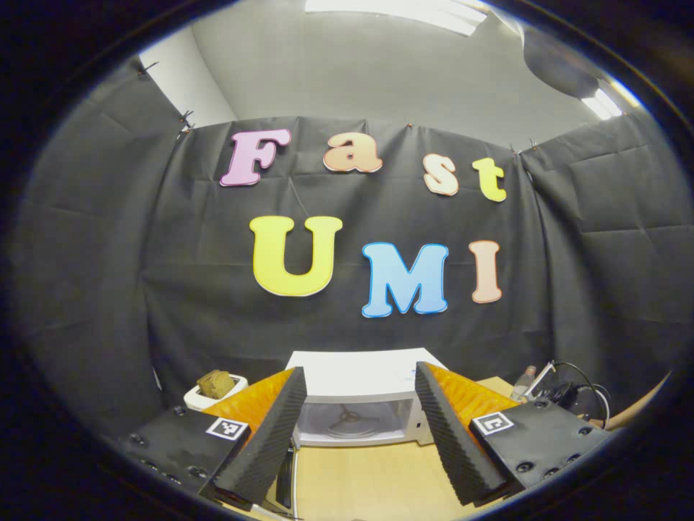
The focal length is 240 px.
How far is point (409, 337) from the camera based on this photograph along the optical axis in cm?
83.5

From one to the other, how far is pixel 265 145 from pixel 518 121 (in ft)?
7.686

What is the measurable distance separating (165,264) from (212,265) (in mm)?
220

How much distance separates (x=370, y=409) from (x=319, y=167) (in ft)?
3.427

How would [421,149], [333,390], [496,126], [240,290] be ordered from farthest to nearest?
[496,126] → [421,149] → [240,290] → [333,390]

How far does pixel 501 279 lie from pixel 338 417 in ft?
3.093

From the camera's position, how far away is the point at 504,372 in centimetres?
81.4

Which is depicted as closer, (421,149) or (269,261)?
(269,261)

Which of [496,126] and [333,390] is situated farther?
[496,126]

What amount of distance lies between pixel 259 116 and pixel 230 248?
2.249m

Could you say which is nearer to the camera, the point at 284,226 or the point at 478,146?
the point at 284,226

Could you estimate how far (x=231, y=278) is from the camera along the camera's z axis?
0.759 meters

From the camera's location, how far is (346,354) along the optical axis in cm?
64.8

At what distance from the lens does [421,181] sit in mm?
928

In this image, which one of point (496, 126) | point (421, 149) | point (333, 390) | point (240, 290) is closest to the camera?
point (333, 390)

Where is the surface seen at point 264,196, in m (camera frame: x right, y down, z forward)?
(-0.327, -0.286, 0.837)

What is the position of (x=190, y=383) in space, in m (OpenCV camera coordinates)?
(-0.642, 0.554, 0.640)

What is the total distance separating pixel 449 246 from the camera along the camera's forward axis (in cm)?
89.5

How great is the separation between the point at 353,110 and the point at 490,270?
216.2cm

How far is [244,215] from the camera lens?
0.810 metres

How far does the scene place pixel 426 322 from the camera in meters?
0.852

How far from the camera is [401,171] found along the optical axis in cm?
92.2

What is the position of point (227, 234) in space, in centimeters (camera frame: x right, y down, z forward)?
(-45.1, -11.1, 78.3)
